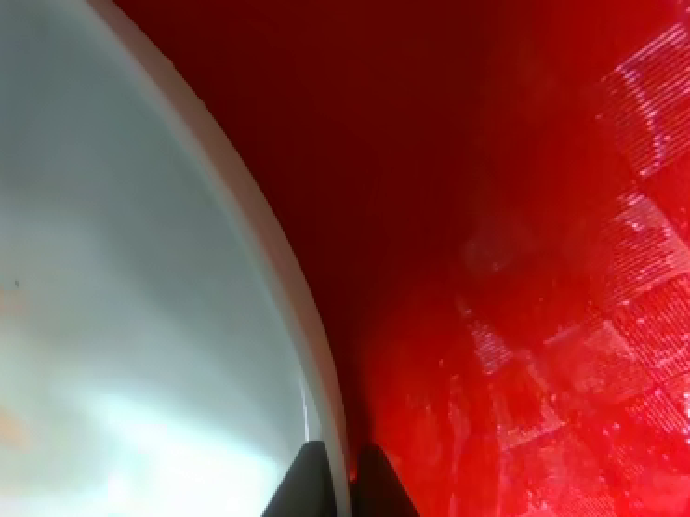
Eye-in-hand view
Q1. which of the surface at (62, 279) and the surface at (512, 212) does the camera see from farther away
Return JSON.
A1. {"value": "surface at (62, 279)"}

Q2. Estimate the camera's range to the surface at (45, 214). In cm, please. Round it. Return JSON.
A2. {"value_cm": 10}

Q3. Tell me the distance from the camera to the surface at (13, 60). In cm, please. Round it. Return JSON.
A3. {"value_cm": 9}

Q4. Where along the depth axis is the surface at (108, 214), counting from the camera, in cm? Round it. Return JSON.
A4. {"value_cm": 9}

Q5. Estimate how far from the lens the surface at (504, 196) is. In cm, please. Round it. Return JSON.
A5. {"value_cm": 8}

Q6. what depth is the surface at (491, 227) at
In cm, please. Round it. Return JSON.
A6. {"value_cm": 8}

